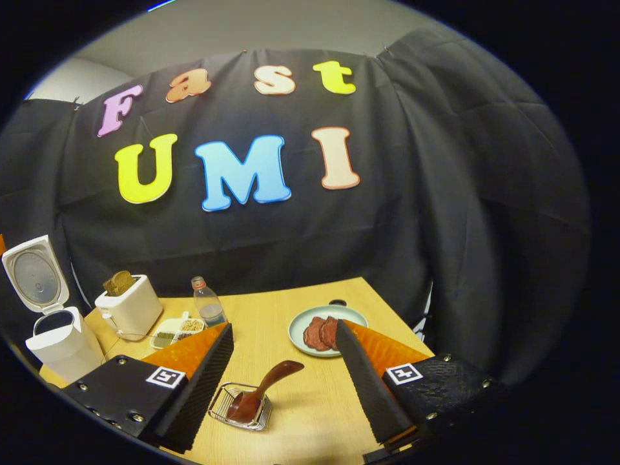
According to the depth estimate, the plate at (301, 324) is 49.9 centimeters from the camera.
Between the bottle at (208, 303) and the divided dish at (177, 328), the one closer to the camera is the bottle.
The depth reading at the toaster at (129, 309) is 36.9 centimeters.
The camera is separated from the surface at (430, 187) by 73.6 centimeters.
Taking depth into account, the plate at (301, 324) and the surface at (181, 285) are 55.2 centimeters apart.
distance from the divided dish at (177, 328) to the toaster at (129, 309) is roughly 16.5 centimeters
